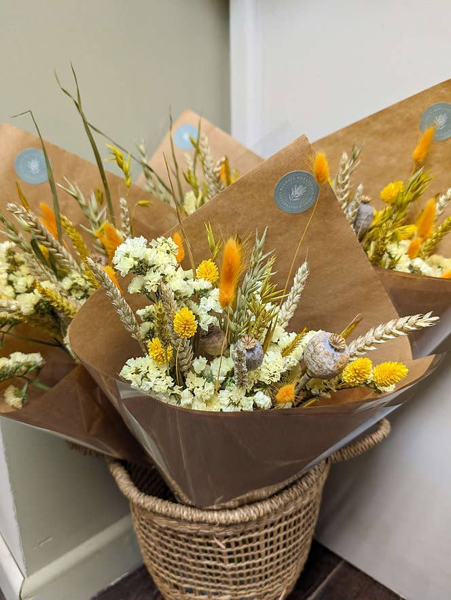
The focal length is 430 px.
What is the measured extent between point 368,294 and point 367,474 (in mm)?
563

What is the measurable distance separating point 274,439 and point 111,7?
0.88 meters

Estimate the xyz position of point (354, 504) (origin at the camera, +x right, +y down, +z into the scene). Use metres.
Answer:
(0.29, 0.46, 0.97)

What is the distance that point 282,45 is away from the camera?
997 mm

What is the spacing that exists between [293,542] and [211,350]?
0.39m

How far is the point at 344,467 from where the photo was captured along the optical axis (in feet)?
3.27

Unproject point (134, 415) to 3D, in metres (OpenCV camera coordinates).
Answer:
(-0.11, 0.13, 0.49)

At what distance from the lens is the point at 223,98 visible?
3.67 feet

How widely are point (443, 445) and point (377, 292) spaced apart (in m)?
0.46

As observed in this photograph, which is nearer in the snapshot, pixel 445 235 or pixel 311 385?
pixel 311 385

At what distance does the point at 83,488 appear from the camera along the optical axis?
0.91 metres

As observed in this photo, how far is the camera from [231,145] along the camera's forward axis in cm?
88

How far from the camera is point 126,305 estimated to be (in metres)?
0.48

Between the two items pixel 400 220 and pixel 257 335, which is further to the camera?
pixel 400 220

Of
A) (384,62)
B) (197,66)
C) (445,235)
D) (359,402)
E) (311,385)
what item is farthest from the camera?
(197,66)

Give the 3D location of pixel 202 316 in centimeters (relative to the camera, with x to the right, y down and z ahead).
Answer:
(-3, 2, 48)

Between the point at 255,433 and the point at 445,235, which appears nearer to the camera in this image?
the point at 255,433

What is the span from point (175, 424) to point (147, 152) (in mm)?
674

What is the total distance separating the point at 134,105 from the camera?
0.92 meters

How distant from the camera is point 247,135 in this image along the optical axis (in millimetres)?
1094

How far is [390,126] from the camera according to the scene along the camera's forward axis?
73 centimetres

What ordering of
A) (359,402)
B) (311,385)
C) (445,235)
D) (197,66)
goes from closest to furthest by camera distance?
(359,402), (311,385), (445,235), (197,66)

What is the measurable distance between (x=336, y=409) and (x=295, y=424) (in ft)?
0.16
